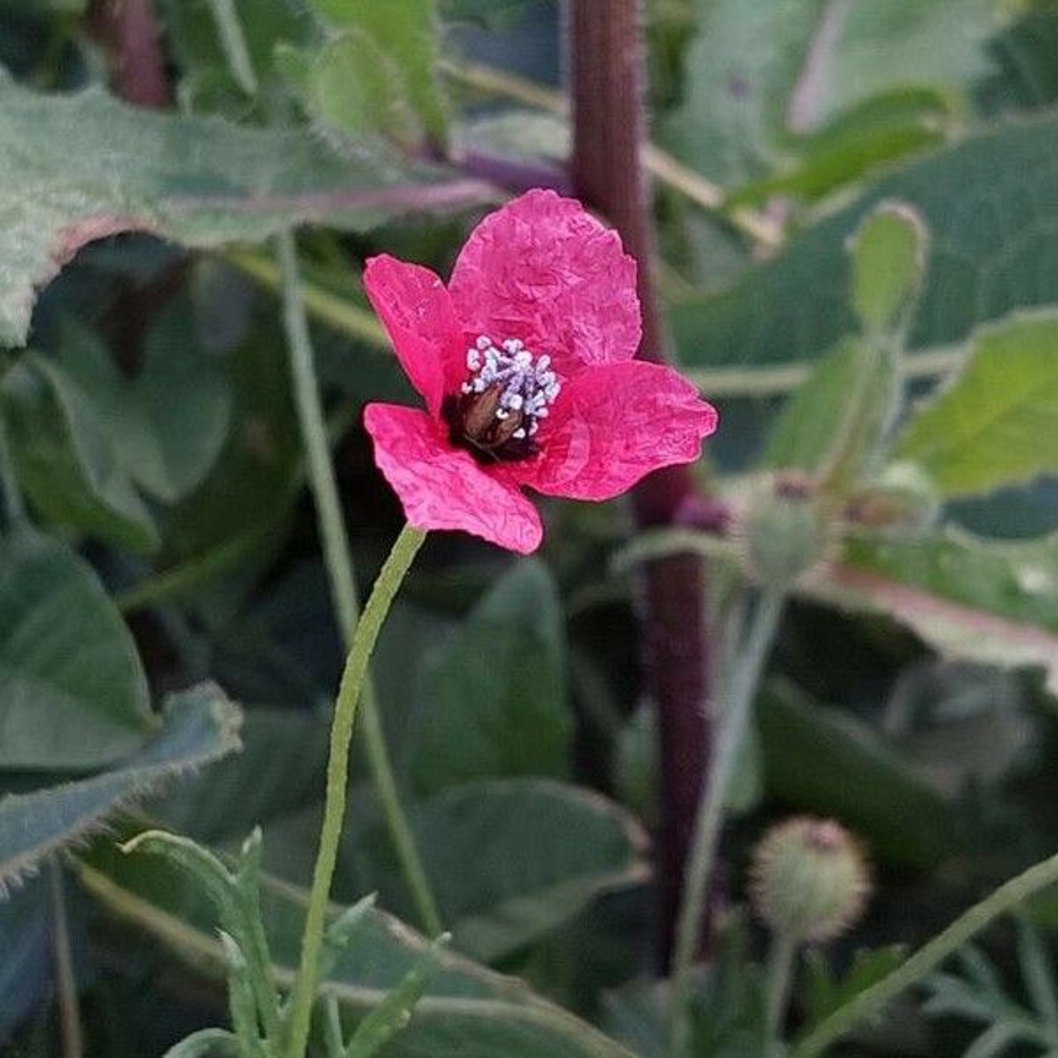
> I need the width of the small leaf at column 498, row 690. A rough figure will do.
2 cm
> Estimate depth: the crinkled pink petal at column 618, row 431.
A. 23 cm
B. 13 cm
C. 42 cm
A. 23 cm
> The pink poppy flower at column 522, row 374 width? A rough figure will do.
3 cm
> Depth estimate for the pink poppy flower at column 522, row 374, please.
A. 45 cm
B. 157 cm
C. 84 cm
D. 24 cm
D. 24 cm
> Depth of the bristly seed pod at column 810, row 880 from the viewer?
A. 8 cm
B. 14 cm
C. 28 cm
C. 28 cm
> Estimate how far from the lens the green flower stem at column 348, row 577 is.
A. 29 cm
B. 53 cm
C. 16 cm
A. 29 cm
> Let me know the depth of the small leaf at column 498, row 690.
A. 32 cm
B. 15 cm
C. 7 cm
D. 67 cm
A. 32 cm
